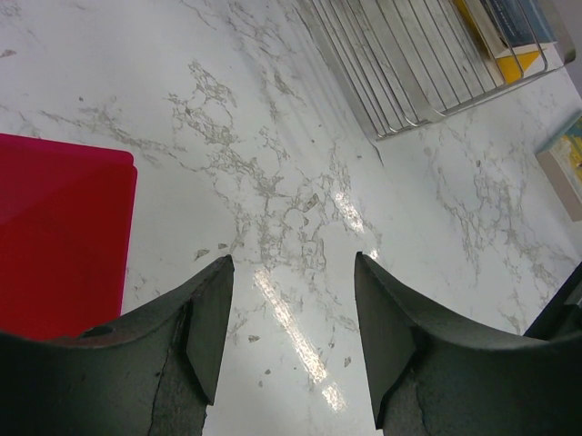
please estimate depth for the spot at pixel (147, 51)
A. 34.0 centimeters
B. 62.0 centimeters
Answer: A.
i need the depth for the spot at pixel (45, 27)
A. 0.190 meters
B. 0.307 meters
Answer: B.
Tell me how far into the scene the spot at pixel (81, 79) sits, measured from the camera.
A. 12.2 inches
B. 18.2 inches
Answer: A.
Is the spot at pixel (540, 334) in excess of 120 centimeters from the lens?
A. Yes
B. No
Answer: B.
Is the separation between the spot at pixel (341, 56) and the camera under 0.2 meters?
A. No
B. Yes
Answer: A.
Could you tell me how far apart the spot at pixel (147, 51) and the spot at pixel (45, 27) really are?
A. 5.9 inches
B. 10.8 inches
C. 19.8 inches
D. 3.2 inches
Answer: D.
